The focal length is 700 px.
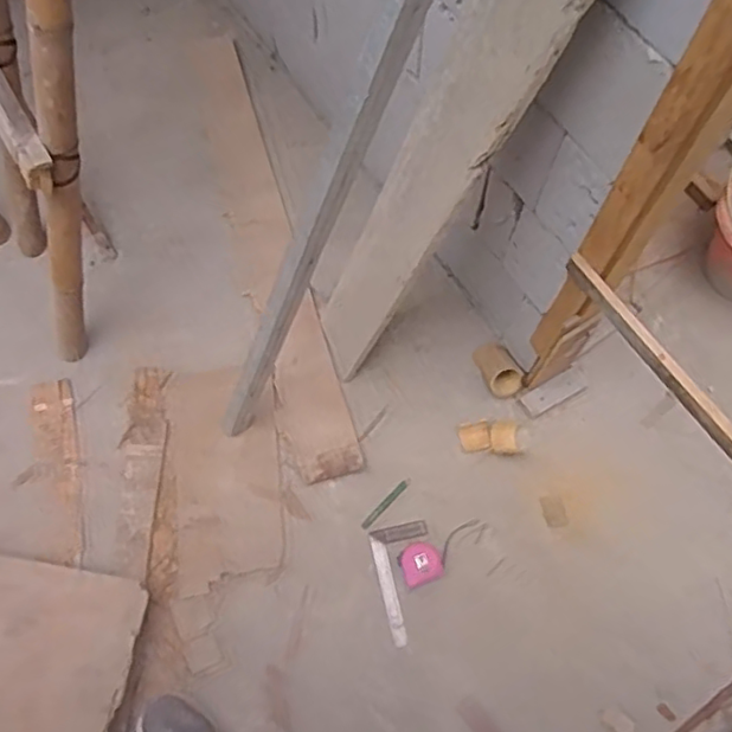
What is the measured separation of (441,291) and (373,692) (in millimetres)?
838

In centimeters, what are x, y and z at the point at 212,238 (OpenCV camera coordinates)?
(-36.2, -30.1, 166.2)

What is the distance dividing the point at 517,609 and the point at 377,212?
0.794 meters

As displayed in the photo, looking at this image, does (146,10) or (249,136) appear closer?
(249,136)

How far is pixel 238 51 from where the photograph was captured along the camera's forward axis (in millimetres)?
1853

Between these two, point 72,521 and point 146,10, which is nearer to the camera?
point 72,521

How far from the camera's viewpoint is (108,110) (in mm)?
1771

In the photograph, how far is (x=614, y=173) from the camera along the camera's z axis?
954 mm

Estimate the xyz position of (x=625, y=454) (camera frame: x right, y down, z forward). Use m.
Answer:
(0.536, 0.182, 1.453)

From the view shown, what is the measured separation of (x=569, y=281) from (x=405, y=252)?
26.8 centimetres

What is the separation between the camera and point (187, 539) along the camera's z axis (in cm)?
135.7

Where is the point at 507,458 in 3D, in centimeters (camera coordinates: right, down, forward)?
(29.0, 19.1, 144.2)

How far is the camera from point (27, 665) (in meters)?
1.194

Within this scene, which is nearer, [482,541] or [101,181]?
[482,541]

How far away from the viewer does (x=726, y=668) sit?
128.4 cm

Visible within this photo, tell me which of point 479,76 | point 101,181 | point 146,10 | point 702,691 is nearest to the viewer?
point 479,76

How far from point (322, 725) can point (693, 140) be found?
1097 mm

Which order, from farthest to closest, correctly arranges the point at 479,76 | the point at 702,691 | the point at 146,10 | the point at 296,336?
the point at 146,10 > the point at 296,336 > the point at 702,691 > the point at 479,76

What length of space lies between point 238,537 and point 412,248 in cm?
65.1

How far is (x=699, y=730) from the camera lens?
4.048 ft

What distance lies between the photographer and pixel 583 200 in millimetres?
1034

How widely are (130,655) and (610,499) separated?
3.122ft

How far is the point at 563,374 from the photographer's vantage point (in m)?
1.513
